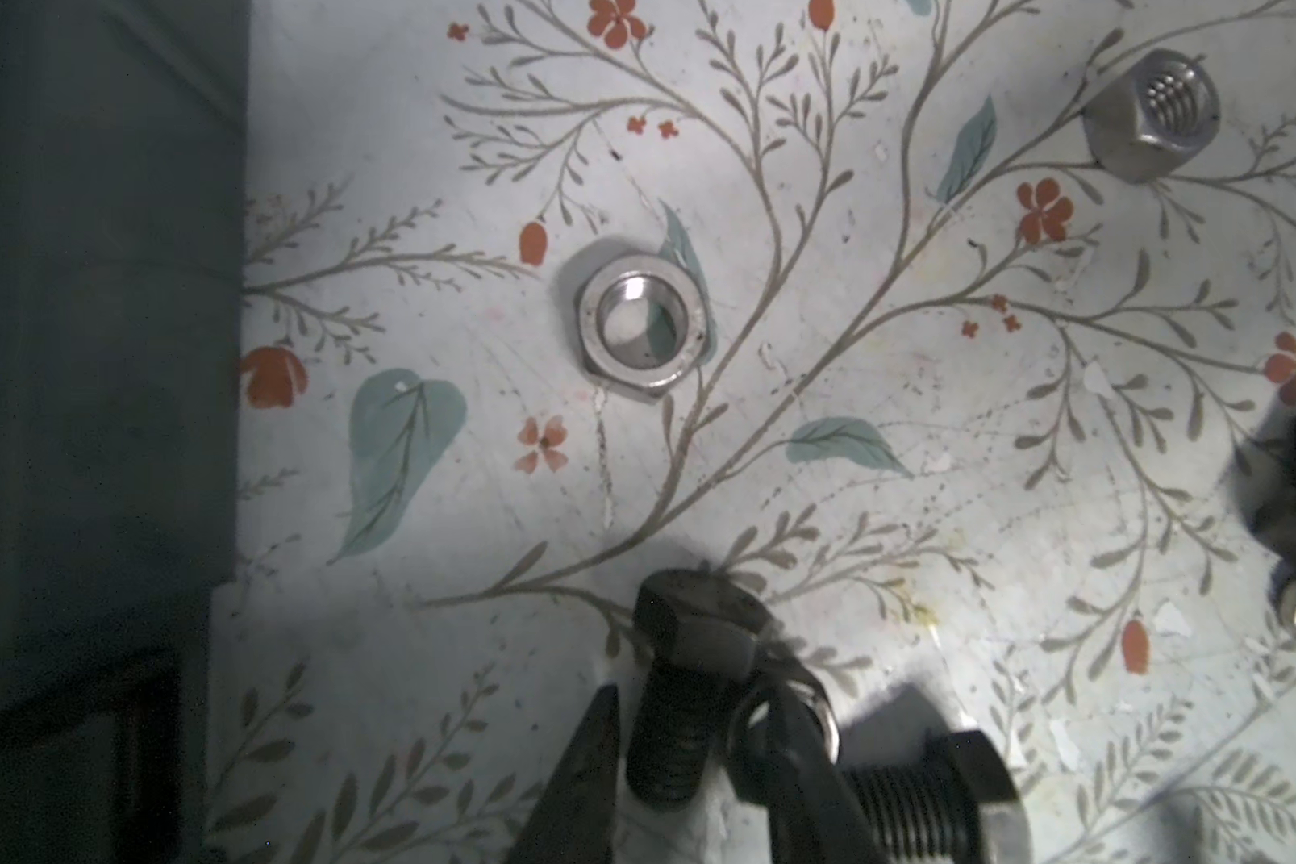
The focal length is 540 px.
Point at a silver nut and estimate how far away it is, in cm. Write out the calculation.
Pixel: (1150, 122)
Endpoints: (1119, 76), (1186, 160)
Span in the image = sqrt((1186 - 1119)^2 + (160 - 76)^2) = 107 px
True span: about 2.3 cm
Distance = focal length * true span / span in the image = 540 * 2.3 / 107 = 11.6 cm
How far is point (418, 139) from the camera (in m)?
0.109
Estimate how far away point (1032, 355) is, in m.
0.124
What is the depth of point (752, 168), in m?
0.119
